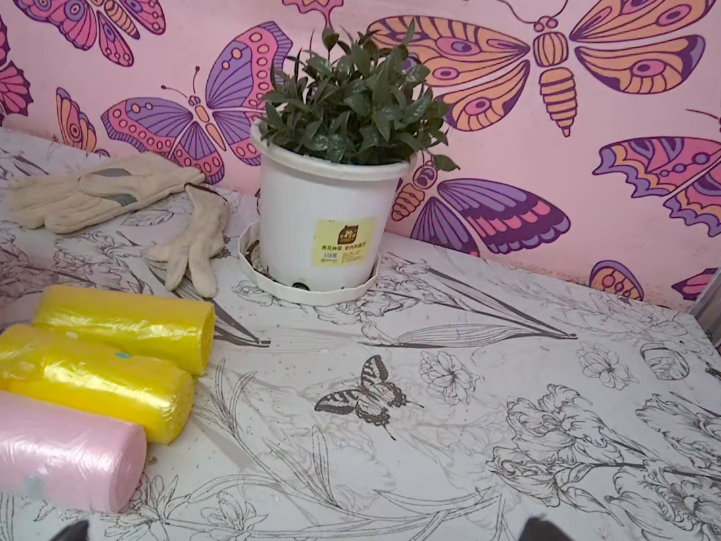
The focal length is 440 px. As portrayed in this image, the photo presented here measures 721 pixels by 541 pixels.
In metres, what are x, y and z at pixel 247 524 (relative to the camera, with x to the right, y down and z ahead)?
(-0.071, 0.149, 0.263)

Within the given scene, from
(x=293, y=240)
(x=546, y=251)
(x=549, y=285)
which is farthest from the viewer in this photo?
(x=546, y=251)

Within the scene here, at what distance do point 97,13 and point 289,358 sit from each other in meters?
0.560

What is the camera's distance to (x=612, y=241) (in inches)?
24.67

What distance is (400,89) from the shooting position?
15.03 inches

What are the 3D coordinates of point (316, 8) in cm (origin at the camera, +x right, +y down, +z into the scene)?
(-5.8, -30.1, 56.7)

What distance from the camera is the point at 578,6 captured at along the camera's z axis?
0.529 meters

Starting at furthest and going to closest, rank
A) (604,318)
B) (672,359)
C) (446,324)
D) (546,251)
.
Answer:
(546,251)
(604,318)
(672,359)
(446,324)

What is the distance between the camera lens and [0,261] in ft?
1.350

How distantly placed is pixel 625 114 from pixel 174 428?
0.576 meters

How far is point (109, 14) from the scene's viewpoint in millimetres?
605

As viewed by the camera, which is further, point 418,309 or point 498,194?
point 498,194

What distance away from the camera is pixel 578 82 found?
55.9 centimetres

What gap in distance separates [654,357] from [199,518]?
19.15 inches

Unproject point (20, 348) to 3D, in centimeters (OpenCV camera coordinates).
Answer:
(-22.8, 4.9, 26.9)

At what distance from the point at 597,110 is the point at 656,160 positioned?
9.1 centimetres

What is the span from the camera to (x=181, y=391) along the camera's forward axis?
0.283 meters

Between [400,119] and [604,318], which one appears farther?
[604,318]

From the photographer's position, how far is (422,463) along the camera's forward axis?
1.090 ft

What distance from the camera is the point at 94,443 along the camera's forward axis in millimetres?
233

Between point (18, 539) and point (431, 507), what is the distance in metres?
0.256

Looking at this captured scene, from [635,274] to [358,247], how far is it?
1.347 ft

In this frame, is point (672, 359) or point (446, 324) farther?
point (672, 359)
